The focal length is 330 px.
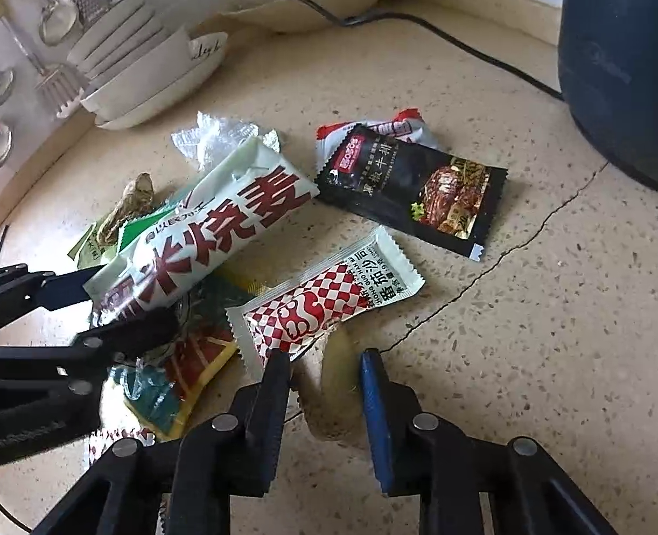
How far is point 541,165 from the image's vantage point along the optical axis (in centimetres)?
15.6

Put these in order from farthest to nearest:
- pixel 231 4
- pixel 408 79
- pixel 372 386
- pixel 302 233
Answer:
1. pixel 231 4
2. pixel 408 79
3. pixel 302 233
4. pixel 372 386

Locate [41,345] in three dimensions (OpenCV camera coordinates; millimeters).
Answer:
(-235, 60, 189)

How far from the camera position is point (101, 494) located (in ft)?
0.157

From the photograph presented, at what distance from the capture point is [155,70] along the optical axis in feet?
0.878

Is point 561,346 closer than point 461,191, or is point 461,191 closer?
point 561,346

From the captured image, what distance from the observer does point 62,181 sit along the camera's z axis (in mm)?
342

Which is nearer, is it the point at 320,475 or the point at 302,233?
the point at 320,475

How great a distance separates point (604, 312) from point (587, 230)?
4.4 centimetres

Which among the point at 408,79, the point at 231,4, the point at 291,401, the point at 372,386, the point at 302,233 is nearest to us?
the point at 372,386

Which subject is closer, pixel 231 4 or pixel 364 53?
pixel 364 53

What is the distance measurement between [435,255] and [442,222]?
17mm

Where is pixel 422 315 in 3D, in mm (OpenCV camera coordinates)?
(39, 20, 132)

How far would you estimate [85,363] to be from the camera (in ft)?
0.310

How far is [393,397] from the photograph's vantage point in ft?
0.293

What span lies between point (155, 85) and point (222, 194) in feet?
0.808

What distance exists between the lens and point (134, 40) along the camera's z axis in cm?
24.7

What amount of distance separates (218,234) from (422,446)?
11.6 centimetres

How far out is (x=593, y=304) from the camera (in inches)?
4.38

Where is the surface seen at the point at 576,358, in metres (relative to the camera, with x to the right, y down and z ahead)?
(0.101, 0.035, 0.103)

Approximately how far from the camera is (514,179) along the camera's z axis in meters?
0.156

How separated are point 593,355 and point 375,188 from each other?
5.18 inches

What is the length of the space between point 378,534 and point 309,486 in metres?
0.033
